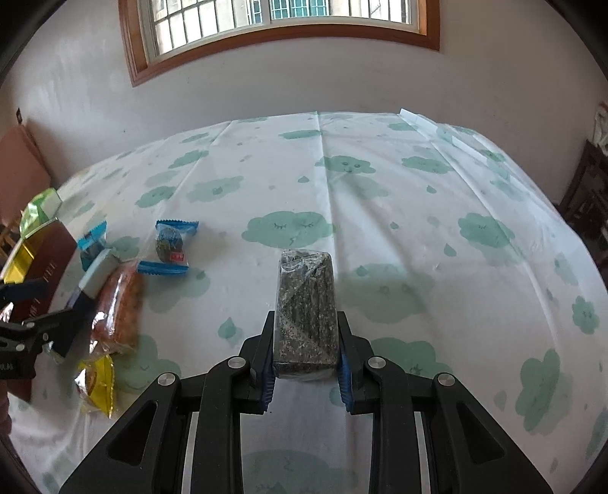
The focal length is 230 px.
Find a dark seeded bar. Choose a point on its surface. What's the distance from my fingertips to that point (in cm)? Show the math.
Where the fingertips would meet: at (306, 322), depth ~ 12.9 cm
Dark seeded bar: at (307, 304), depth ~ 9.8 cm
Ahead = object depth - fingertip depth = 9.8 - 12.9 = -3.1 cm
Right of the fingertips ~ 0.0 cm
Down from the fingertips ~ -1.7 cm
Total distance = sqrt(ahead**2 + right**2 + down**2) = sqrt((-3.1)**2 + 0.0**2 + (-1.7)**2) = 3.5 cm
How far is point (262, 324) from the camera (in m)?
0.133
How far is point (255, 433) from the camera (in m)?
0.092
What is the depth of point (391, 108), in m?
0.872
